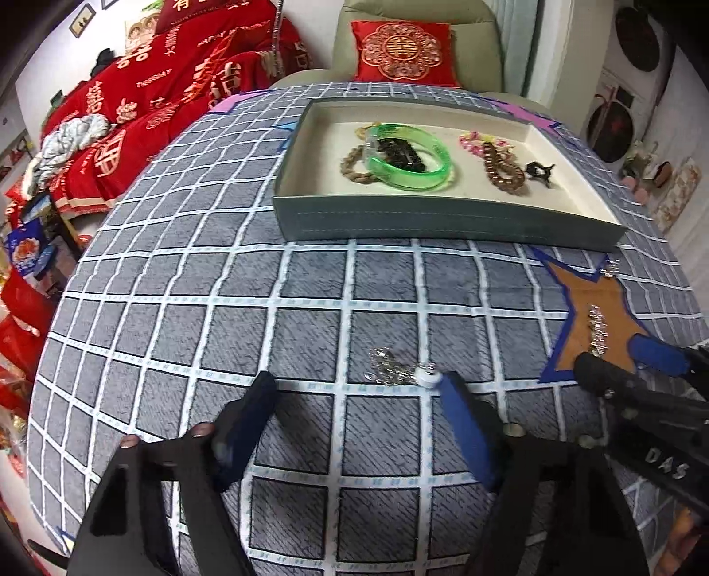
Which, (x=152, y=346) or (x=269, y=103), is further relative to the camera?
(x=269, y=103)

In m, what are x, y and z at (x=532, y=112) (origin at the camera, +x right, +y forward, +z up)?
(0.394, 0.406, 0.428)

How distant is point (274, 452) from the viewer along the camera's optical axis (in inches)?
4.11

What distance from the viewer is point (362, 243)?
0.166 metres

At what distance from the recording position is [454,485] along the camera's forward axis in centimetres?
9.5

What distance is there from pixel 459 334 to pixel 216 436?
11.8 centimetres

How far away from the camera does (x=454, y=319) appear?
138 millimetres

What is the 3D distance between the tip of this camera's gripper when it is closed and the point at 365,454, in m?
0.040

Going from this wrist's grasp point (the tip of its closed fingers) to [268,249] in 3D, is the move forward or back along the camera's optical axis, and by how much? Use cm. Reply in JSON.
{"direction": "forward", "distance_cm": 3.4}

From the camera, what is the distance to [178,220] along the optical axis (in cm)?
18.6

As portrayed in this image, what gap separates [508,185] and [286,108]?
327 mm

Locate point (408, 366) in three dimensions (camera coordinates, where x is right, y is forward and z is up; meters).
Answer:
(0.024, 0.126, -0.030)

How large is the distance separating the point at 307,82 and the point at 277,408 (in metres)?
0.882

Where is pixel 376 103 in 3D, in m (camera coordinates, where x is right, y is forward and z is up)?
(0.022, 0.254, 0.231)

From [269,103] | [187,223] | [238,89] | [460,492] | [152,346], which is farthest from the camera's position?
[238,89]

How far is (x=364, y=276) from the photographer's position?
15.3 cm

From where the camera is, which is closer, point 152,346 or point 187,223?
point 152,346

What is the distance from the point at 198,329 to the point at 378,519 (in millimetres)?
134

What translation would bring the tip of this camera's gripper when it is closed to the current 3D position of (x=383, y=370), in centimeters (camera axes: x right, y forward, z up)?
(1.3, -0.5, 0.3)

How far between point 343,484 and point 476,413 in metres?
0.063

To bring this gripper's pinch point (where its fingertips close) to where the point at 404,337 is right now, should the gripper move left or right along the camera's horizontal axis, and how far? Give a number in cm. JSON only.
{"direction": "right", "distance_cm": 2.4}

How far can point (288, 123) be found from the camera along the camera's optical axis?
28.6 centimetres

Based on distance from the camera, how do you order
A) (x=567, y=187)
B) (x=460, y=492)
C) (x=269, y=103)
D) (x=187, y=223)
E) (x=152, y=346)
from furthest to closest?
(x=269, y=103), (x=567, y=187), (x=187, y=223), (x=152, y=346), (x=460, y=492)

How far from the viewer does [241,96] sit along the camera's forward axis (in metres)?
0.408

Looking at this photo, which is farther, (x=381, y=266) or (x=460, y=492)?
(x=381, y=266)

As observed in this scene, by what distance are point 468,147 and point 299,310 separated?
0.782ft

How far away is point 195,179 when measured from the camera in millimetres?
220
